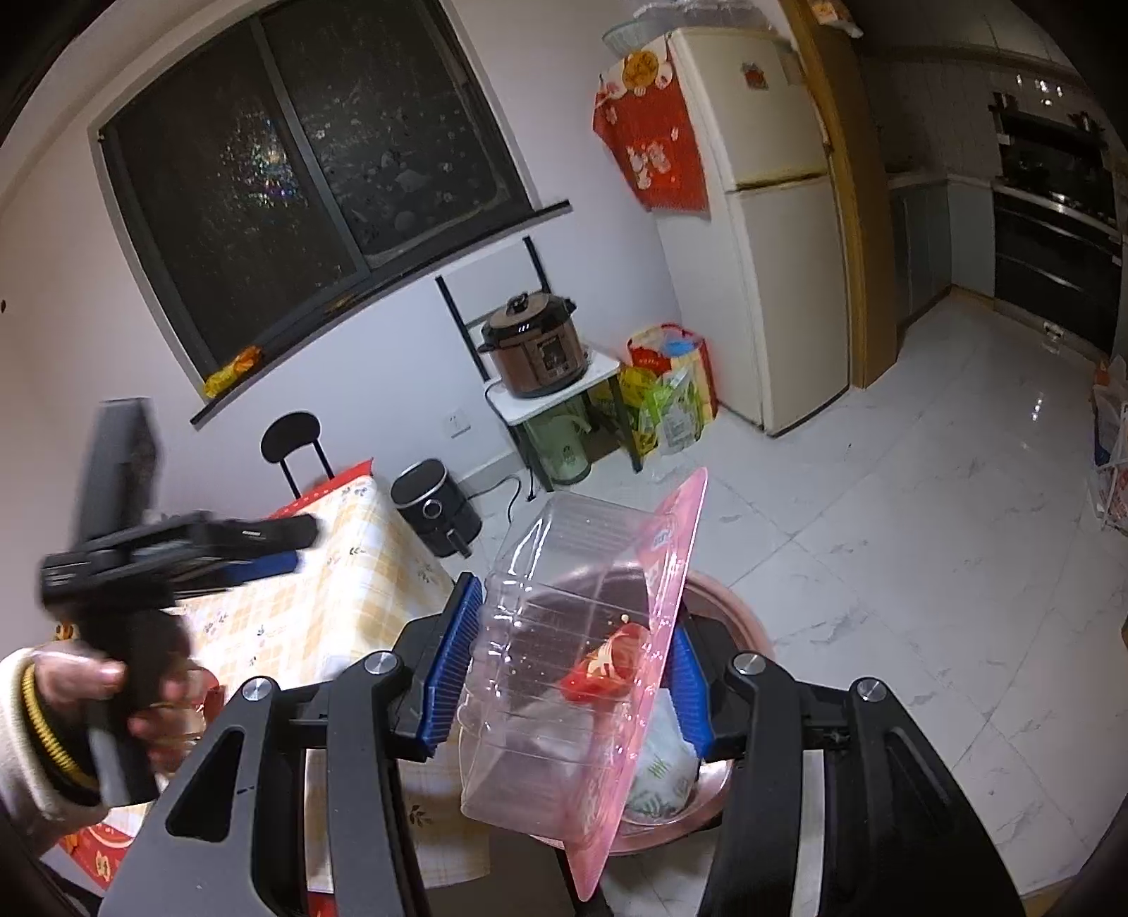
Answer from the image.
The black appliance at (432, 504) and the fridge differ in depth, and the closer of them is the fridge.
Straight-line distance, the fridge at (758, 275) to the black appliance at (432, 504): 1256 mm.
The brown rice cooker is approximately 256 mm in width.
